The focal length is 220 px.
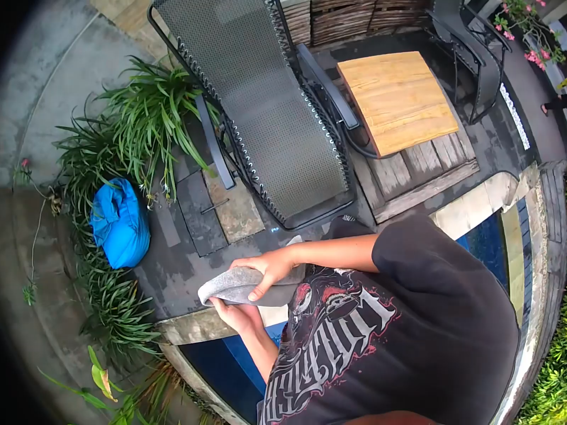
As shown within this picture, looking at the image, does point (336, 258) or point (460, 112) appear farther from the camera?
point (460, 112)

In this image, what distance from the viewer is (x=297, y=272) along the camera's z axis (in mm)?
512

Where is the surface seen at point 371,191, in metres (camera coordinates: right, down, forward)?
(0.581, -0.137, 1.367)

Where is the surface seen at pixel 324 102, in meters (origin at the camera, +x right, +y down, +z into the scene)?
(0.205, -0.579, 1.035)

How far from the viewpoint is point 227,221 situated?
5.124ft

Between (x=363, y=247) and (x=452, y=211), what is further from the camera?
(x=452, y=211)

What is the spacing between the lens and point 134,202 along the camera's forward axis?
61.14 inches

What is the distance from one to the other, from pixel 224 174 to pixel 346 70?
2.469 feet

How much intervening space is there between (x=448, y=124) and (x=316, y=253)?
3.305 feet

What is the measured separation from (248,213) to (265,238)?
0.229 m

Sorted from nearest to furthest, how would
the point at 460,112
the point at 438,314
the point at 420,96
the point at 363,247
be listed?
1. the point at 438,314
2. the point at 363,247
3. the point at 420,96
4. the point at 460,112

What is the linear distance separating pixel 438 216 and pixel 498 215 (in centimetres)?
103.4

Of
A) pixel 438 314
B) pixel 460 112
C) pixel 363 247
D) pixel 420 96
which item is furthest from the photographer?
pixel 460 112

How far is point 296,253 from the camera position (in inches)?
16.00

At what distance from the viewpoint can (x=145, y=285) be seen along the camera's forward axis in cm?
167.9

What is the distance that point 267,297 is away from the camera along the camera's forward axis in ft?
1.460

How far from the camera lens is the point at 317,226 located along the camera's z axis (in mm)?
1429

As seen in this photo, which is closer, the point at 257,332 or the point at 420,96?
the point at 257,332

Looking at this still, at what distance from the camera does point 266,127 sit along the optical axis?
1.084 metres

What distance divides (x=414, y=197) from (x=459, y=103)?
1011 mm

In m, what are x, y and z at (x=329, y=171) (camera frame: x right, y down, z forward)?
(0.234, -0.212, 1.104)

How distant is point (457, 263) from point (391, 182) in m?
1.367

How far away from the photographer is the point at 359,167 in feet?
4.483
